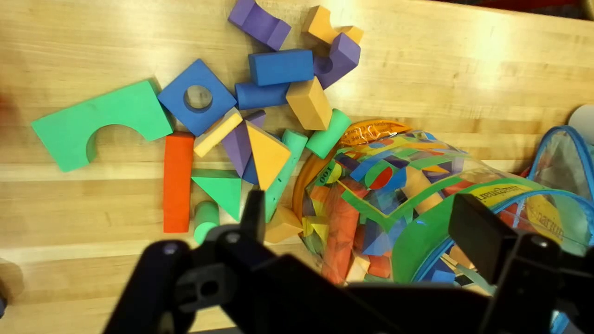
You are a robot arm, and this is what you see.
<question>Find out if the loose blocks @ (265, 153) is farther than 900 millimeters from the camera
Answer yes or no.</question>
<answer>no</answer>
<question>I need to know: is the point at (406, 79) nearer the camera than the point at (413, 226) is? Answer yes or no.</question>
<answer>no</answer>
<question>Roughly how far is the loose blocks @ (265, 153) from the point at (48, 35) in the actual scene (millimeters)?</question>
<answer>Roughly 302 millimeters in a straight line.</answer>
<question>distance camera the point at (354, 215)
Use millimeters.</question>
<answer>I'd say 460 millimeters.</answer>
